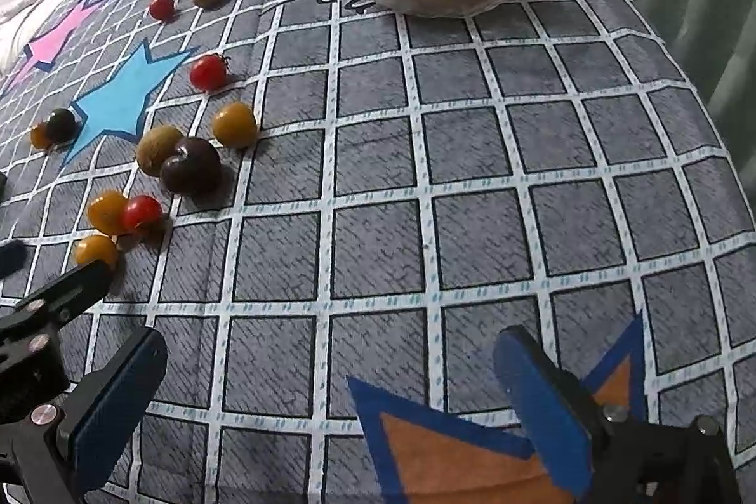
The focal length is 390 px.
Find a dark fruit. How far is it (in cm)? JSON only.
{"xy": [192, 171], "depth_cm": 16.7}
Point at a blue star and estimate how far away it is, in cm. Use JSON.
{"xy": [114, 107], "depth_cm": 24.7}
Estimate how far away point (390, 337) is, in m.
0.13
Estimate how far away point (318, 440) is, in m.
0.12
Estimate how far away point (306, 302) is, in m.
0.14
